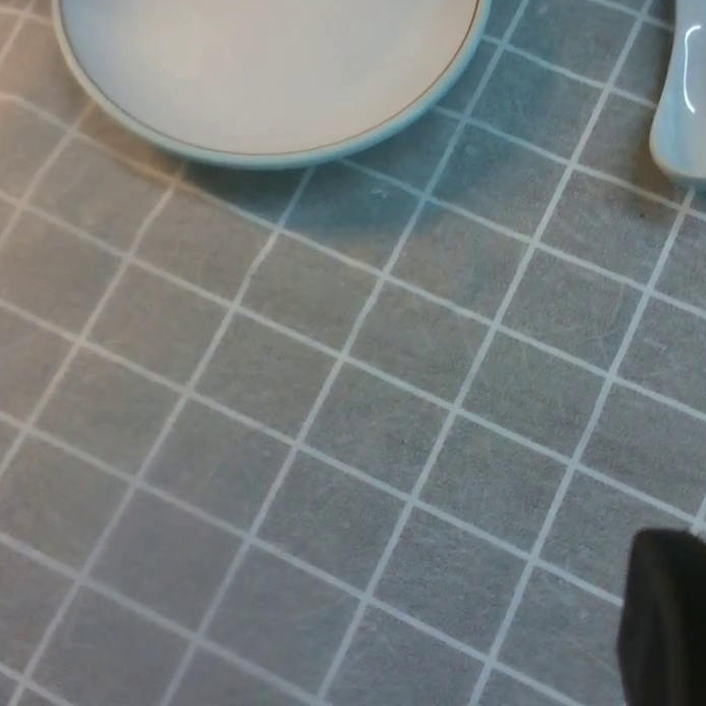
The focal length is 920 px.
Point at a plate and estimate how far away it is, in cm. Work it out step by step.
Pixel: (265, 69)
Edges: (72, 69), (462, 69)
Size in pixels = 462 − 72 = 390 px
True size ≈ 16.0 cm
Distance from the camera = focal length × true size / size in pixels = 920 × 16.0 / 390 = 37.7 cm
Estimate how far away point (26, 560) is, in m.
0.341
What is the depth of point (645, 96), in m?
0.392
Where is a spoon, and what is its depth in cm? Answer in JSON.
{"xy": [701, 136], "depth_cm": 37.3}
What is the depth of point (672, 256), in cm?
37.1
